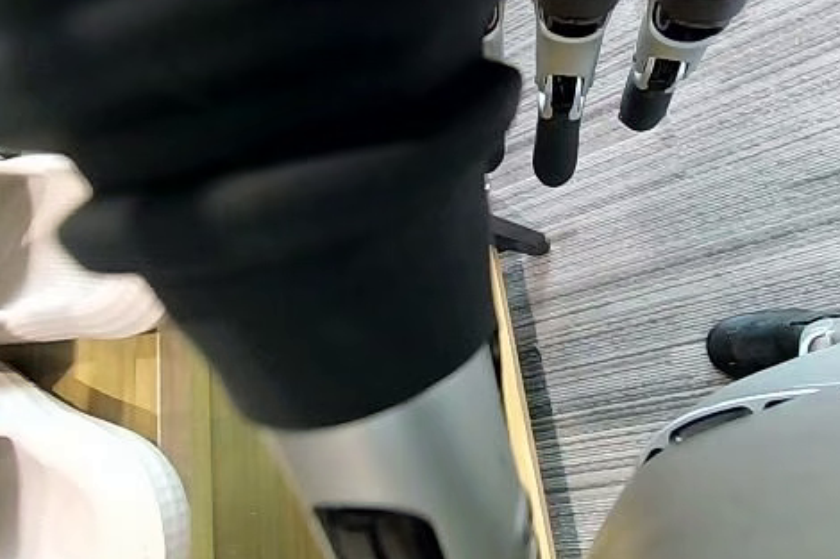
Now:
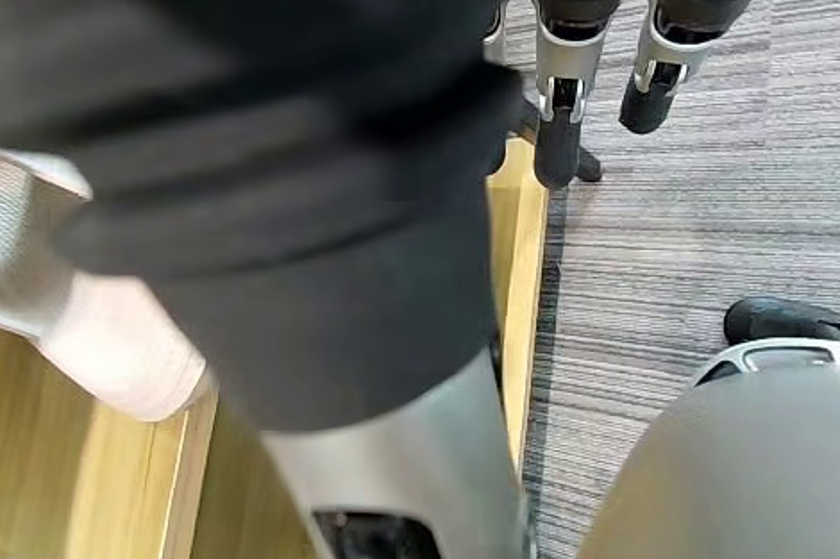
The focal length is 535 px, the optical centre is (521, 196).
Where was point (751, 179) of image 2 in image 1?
[685, 208]
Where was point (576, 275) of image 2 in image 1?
[555, 350]
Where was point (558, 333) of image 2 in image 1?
[555, 413]
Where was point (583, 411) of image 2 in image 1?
[600, 489]
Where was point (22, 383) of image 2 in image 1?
out of view
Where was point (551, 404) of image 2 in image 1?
[570, 494]
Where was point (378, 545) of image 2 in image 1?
on the gripper
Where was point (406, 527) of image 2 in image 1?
on the gripper
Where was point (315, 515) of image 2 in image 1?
on the gripper
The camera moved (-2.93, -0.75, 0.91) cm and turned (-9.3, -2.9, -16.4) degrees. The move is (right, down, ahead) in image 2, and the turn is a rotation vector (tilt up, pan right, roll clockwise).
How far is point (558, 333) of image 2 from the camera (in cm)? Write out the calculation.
Match in image 1: (555, 413)
Lens distortion: small
Without the rotation = (555, 413) rotated by (9.3, 2.9, 16.4) degrees = (532, 323)
Shift in x = 532 - 558 = -26 px
Pixels from centre = 532 - 521 = 11 px
Depth = (focal length · move right - pixels from centre · move ahead) / shift = (535 · (-2.93) - 11 · 0.91) / (-26) = (-1567.55 - 10.01) / (-26) = -1577.56 / (-26) = 60.7 cm
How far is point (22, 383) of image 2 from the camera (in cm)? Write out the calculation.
Match in image 1: out of view, so can't triangulate
Depth by eye ≈ 30.5 cm
